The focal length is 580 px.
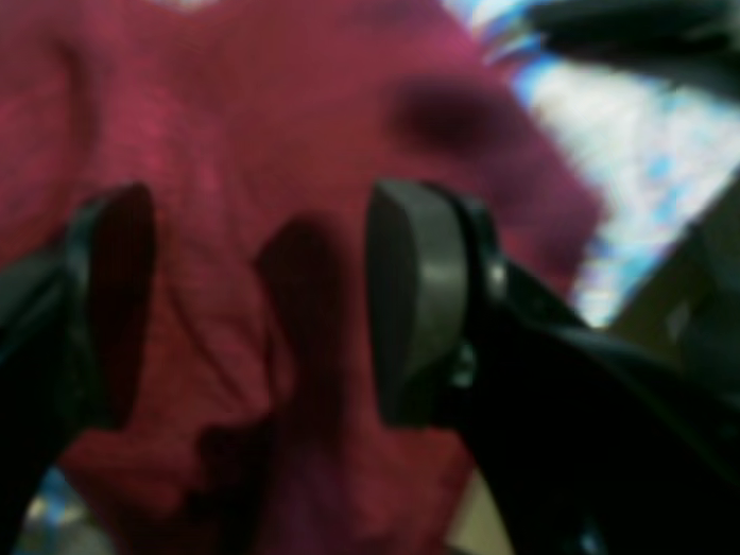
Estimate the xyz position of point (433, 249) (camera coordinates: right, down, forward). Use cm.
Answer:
(0.9, -0.4, 8.9)

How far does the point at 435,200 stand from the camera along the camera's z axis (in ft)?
0.320

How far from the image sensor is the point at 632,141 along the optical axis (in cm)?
32.9

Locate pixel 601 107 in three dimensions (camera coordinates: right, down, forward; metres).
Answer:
(0.115, -0.086, 0.310)

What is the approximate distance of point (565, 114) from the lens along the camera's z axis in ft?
0.968

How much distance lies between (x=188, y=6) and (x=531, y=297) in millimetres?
132

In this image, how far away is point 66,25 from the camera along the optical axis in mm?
132

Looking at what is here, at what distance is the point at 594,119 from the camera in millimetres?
308

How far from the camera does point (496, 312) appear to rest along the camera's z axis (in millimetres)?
87

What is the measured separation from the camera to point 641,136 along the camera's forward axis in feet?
1.098

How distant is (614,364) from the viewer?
0.071m

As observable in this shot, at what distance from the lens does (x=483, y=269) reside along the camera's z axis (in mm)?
89

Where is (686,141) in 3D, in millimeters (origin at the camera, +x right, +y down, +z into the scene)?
(182, -80, 366)
